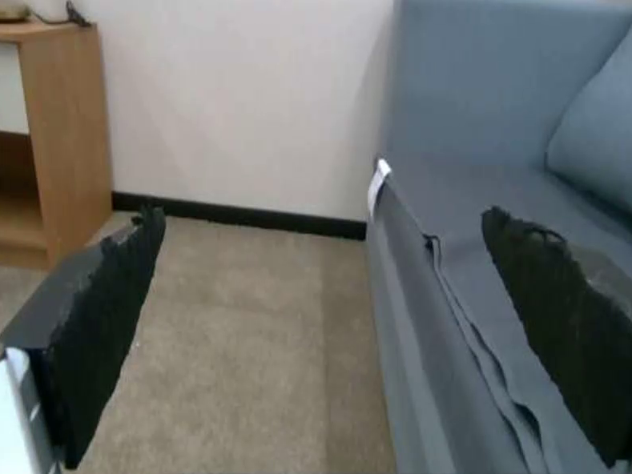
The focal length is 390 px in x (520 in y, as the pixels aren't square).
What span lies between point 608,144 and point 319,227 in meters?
0.735

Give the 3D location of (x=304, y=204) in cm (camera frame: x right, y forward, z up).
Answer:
(-3.8, 123.0, 7.7)

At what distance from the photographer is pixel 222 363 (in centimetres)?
80.3

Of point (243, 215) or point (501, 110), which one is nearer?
point (501, 110)

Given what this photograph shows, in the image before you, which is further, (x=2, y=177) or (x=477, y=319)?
(x=2, y=177)

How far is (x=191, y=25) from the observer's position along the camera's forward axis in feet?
3.518

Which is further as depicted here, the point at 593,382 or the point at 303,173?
the point at 303,173

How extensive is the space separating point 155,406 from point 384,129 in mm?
744

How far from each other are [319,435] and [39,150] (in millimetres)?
779

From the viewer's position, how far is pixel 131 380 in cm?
73.7

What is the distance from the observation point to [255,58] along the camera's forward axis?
1100mm

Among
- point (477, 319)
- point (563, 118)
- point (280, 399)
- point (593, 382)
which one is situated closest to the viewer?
point (593, 382)

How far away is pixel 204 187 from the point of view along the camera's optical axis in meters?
1.210

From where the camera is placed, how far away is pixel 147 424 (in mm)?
672

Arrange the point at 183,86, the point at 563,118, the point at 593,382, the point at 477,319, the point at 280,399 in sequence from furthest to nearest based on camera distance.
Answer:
the point at 183,86, the point at 563,118, the point at 280,399, the point at 477,319, the point at 593,382

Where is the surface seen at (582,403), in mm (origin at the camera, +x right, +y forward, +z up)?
(61, 93, -28)

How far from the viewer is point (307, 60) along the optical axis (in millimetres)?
1102

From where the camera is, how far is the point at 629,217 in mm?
740

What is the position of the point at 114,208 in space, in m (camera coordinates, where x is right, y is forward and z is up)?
(-0.653, 1.228, 0.069)

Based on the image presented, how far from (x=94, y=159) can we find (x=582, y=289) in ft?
4.036

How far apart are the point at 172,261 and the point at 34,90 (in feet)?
1.442

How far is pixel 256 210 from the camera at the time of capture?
4.046 ft

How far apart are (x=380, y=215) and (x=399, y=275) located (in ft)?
0.545
